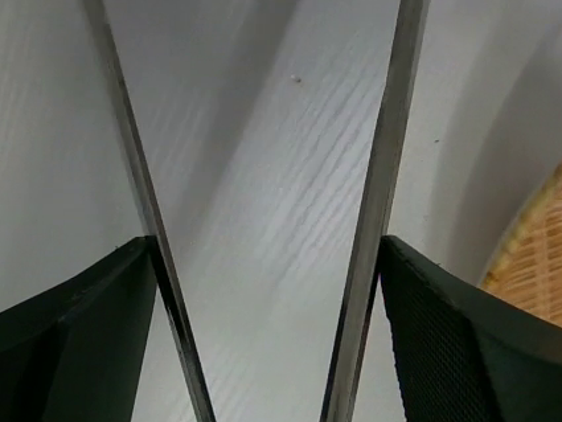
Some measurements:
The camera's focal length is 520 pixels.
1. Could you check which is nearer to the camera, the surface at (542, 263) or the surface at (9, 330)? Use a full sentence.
Looking at the surface at (542, 263) and the surface at (9, 330), what sits nearer the lens is the surface at (9, 330).
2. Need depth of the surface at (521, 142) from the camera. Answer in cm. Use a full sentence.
As far as I can tell, the surface at (521, 142) is 22.4 cm from the camera.
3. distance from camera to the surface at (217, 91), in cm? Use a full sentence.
In camera coordinates, the surface at (217, 91) has a depth of 18.9 cm.
